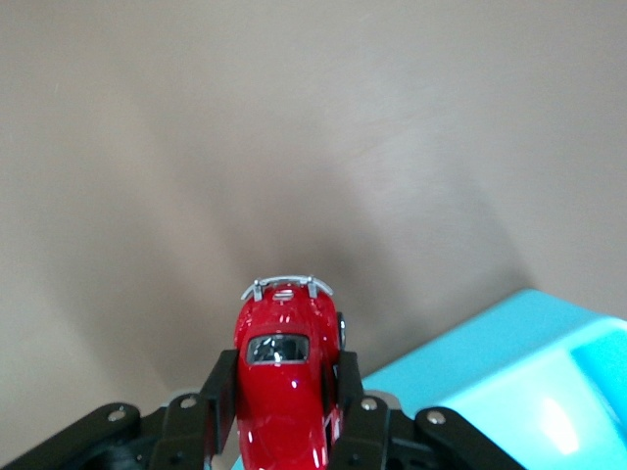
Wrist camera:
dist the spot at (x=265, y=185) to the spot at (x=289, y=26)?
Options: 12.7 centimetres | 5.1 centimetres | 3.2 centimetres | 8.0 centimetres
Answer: 12.7 centimetres
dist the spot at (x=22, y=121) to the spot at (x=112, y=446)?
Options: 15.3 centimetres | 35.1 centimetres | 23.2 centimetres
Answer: 35.1 centimetres
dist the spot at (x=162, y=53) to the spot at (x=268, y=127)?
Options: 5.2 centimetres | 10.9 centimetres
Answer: 10.9 centimetres
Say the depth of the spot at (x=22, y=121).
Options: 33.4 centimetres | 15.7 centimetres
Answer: 33.4 centimetres
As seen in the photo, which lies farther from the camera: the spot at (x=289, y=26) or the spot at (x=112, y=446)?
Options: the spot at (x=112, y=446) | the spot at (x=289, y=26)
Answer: the spot at (x=289, y=26)
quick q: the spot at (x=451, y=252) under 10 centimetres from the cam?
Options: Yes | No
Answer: No
